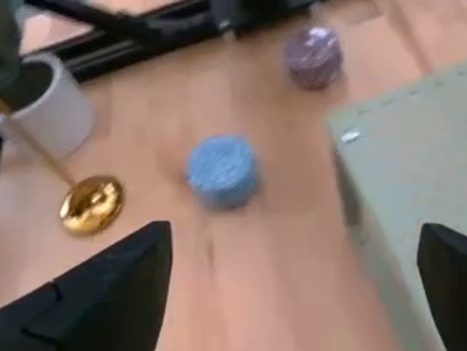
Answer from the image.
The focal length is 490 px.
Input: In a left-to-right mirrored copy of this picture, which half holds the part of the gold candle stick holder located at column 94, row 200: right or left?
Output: right
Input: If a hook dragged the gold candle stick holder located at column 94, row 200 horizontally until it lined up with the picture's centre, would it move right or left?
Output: right
